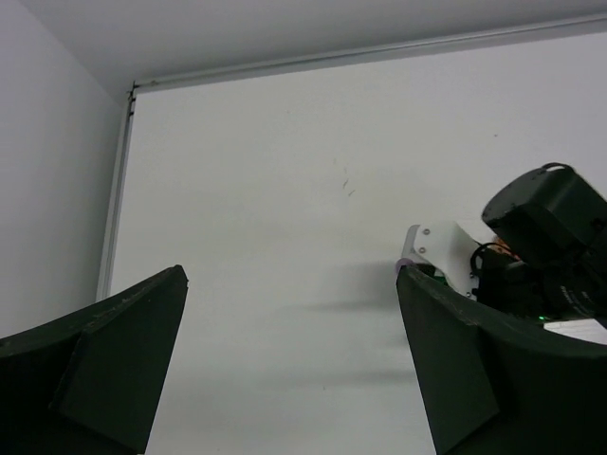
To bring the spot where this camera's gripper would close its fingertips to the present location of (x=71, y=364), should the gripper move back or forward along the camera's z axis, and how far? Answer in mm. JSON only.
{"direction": "back", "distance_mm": 71}

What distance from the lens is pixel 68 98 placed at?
0.60m

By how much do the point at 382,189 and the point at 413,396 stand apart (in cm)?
27.1

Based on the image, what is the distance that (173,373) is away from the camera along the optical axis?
483mm

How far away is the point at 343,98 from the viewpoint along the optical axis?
588 mm

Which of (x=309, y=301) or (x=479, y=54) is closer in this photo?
(x=309, y=301)

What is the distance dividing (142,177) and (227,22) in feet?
0.91

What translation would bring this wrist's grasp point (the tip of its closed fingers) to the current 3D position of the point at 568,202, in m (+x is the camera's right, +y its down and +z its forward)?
(0.175, -0.035, 0.088)

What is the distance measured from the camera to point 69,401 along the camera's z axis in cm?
7.8

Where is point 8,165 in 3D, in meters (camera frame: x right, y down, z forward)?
(-0.395, -0.082, 0.486)

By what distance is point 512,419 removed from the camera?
0.222ft

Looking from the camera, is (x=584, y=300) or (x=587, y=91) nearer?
(x=584, y=300)

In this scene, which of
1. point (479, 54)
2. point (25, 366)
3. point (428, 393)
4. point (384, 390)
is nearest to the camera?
point (25, 366)

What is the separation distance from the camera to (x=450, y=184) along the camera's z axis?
517 millimetres

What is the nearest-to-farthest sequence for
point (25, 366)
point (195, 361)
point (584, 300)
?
point (25, 366) → point (584, 300) → point (195, 361)

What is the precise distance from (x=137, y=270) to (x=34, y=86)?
1.014 feet

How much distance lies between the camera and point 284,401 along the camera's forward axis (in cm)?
45.3

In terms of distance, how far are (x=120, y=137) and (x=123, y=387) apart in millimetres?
637

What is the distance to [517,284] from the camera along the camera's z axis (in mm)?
309

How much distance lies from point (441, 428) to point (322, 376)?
37.6 cm

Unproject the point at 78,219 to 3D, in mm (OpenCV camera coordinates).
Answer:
(-374, -14, 603)

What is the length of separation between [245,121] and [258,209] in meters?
0.16

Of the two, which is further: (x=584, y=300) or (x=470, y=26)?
(x=470, y=26)

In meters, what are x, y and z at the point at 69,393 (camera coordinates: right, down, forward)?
(-0.050, 0.035, 0.078)

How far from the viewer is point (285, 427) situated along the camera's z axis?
1.455 ft

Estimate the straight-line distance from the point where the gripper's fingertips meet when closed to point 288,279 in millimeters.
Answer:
358

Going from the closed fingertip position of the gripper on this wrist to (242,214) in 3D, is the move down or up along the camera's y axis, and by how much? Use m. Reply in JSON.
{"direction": "up", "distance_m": 0.038}
